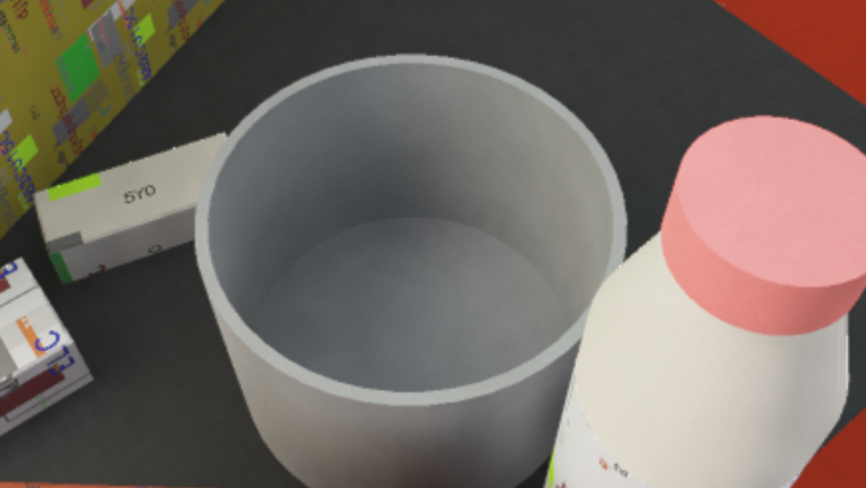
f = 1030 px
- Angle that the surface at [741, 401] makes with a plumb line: 18 deg
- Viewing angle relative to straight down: 34 deg
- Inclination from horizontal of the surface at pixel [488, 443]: 89 deg
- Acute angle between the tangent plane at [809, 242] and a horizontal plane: 0 deg
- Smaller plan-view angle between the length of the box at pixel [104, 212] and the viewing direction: 65 deg
